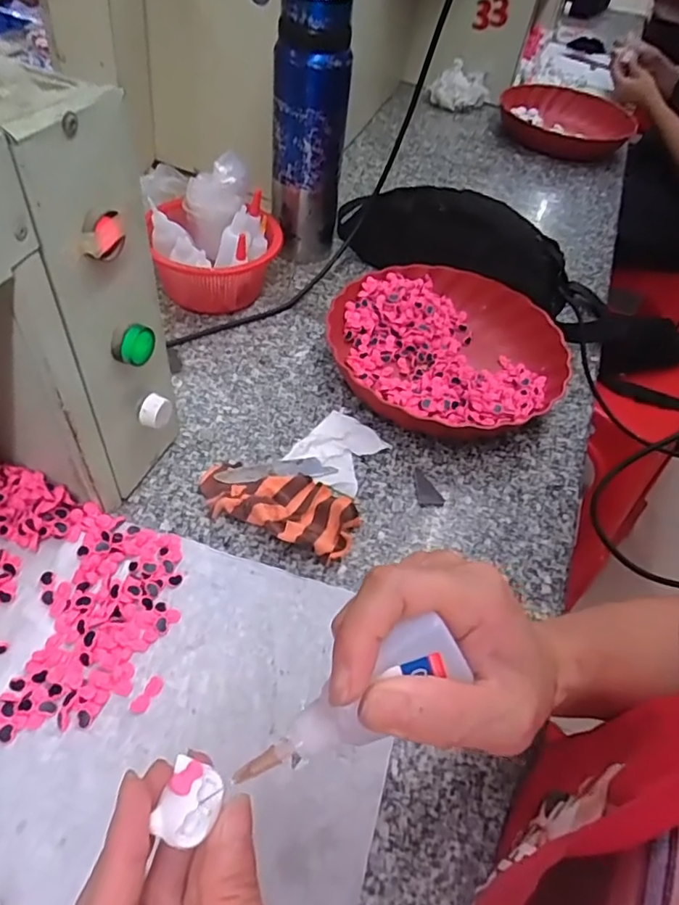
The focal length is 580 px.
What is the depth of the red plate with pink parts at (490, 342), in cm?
60.2
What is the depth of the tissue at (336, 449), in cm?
53.0
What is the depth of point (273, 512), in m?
0.467
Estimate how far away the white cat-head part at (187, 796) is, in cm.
20.2
